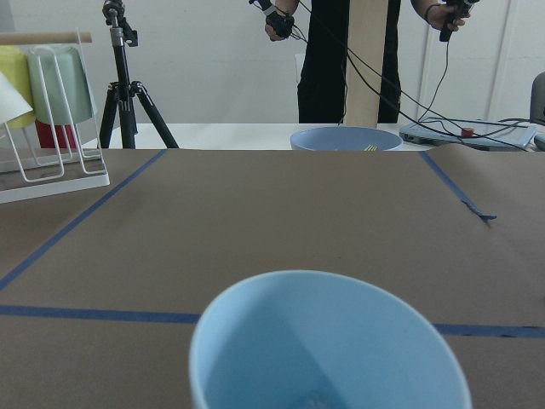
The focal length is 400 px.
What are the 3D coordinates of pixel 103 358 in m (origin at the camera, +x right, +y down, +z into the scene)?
(-0.100, 0.089, 0.233)

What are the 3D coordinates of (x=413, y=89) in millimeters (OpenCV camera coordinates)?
(840, -699, 2368)

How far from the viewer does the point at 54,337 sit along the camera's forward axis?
9.80 inches

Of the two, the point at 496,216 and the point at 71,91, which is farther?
the point at 71,91

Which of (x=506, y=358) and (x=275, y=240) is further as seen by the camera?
(x=275, y=240)

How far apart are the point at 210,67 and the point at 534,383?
2389 millimetres

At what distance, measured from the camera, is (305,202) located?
0.435 metres

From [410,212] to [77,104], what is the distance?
0.414 m

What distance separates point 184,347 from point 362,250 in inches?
6.68

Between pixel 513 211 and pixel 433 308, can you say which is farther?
pixel 513 211

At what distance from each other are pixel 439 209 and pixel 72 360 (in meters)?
0.354

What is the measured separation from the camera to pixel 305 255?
13.15 inches

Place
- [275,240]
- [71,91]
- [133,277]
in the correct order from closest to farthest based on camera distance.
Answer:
[133,277] < [275,240] < [71,91]

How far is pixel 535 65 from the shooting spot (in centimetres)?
229.8

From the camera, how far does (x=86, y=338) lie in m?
0.248

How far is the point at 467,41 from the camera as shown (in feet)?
7.393

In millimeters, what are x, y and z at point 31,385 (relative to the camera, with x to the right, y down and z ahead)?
(-132, 98, 215)

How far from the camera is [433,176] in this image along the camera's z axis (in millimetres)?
501

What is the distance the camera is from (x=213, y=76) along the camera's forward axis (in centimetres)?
237.5

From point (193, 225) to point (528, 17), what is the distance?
8.503ft

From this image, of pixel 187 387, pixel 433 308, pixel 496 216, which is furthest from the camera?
pixel 496 216

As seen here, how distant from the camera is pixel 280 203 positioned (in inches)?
17.09

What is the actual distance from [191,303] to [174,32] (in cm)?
232.8
